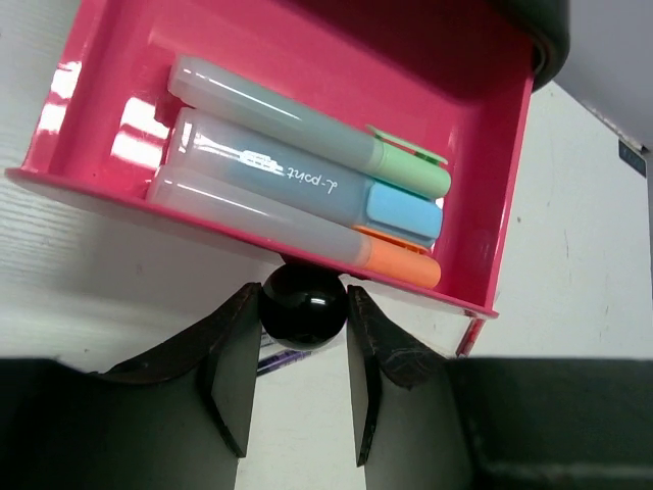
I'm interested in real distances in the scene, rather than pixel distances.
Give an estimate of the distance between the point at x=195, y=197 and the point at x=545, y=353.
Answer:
475 millimeters
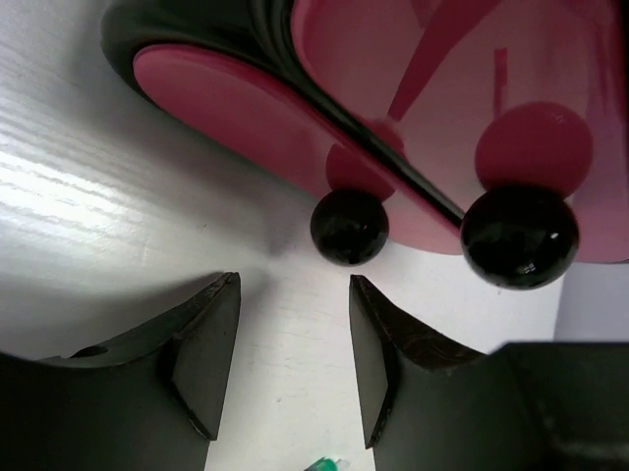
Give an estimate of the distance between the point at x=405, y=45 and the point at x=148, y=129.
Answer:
90 millimeters
